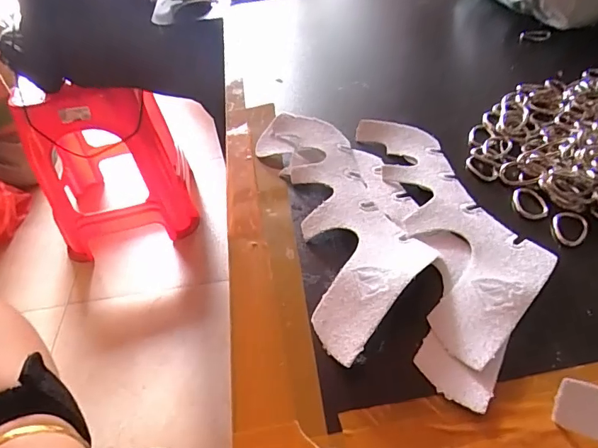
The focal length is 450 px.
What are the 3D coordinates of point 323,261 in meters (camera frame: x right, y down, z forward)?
(0.015, 0.024, 0.286)

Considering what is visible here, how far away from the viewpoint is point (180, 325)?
117.5cm

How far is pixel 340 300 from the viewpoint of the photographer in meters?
0.248

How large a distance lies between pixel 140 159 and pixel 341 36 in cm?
69.5

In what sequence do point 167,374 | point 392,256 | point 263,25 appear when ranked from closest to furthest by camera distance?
point 392,256
point 263,25
point 167,374

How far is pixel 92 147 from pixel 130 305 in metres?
0.561

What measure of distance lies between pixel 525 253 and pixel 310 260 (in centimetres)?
12.9

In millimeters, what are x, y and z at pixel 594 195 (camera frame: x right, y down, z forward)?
(188, -18, 287)

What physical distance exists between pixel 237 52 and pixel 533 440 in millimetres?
796

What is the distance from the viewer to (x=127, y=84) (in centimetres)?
113.0

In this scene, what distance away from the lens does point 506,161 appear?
1.083 feet

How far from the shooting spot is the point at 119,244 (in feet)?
4.408

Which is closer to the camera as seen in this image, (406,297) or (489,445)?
(489,445)

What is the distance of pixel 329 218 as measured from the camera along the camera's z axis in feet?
0.975

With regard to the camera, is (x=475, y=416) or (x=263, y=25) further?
(x=263, y=25)

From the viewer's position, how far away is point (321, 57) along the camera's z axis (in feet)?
2.817

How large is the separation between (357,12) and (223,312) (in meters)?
0.798

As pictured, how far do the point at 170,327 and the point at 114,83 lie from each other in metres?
0.627

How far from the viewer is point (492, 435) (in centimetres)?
20.1

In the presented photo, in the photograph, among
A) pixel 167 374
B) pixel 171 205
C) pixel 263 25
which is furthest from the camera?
pixel 171 205

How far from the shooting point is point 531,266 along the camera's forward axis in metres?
0.260

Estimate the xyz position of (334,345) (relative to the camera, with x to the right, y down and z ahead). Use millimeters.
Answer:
(18, 64, 236)
